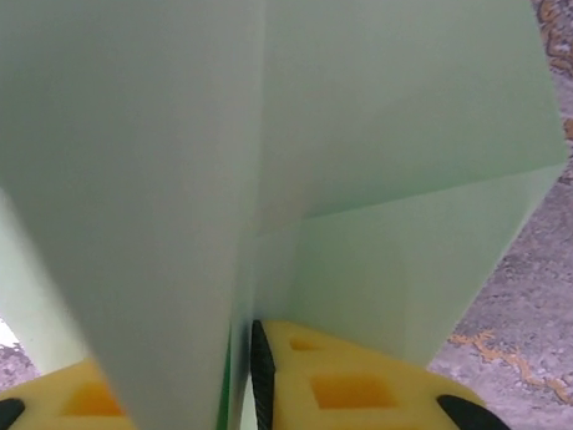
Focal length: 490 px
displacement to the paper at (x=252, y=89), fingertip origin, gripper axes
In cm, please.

Right 0.3 cm, up 4.8 cm and forward 0.8 cm.

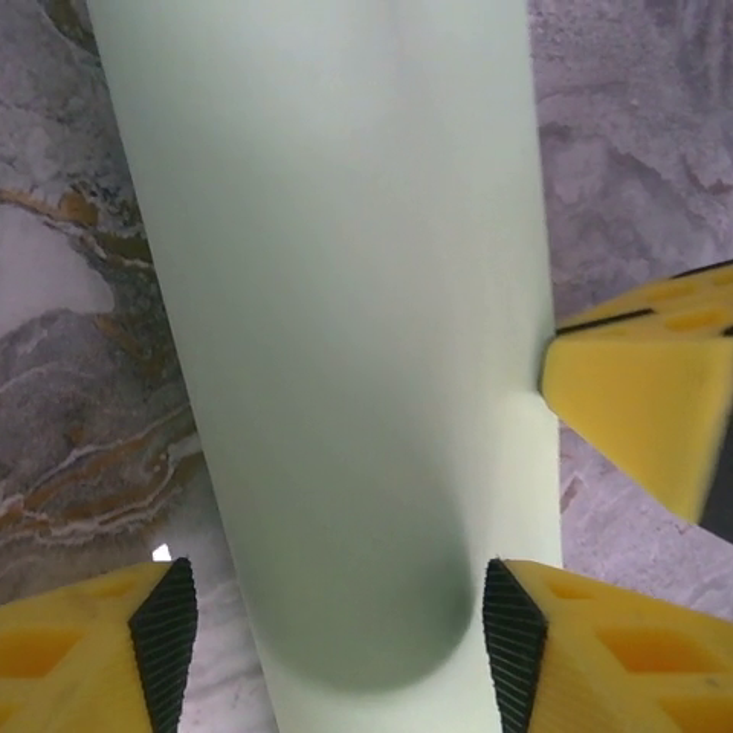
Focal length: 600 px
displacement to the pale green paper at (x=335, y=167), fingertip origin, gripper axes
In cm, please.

Left 0.1 cm, up 6.3 cm and forward 0.3 cm.

